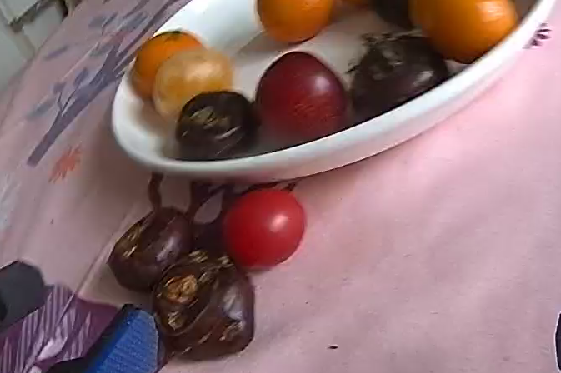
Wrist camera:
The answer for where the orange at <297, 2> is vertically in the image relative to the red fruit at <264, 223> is up.
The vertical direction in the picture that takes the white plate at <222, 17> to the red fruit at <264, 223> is down.
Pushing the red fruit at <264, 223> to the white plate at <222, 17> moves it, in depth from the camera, farther
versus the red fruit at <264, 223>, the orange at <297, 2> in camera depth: farther
